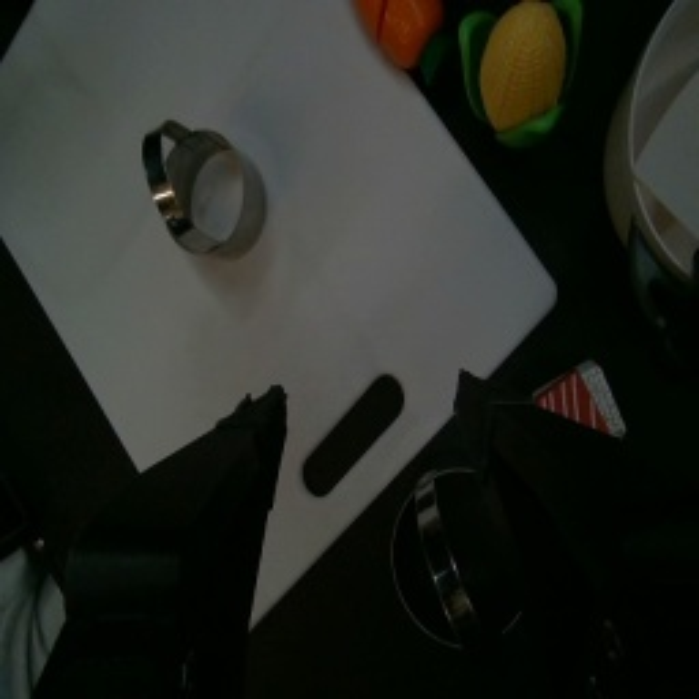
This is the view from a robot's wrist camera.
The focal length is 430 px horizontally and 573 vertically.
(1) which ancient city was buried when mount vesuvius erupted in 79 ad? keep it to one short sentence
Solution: pompeii was buried by the eruption, along with nearby towns like herculaneum.
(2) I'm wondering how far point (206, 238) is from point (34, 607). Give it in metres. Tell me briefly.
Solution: From point (34, 607) to point (206, 238) it is 0.299 m.
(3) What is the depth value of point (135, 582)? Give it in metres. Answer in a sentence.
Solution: In this image, the depth of point (135, 582) is roughly 0.070 m.
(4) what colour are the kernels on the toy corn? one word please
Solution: yellow
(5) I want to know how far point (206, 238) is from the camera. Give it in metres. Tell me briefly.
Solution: Point (206, 238) sits 0.250 m from the camera.
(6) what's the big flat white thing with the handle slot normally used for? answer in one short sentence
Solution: it's a cutting board, normally used for chopping food on.
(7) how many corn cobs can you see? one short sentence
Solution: there is one corn cob.
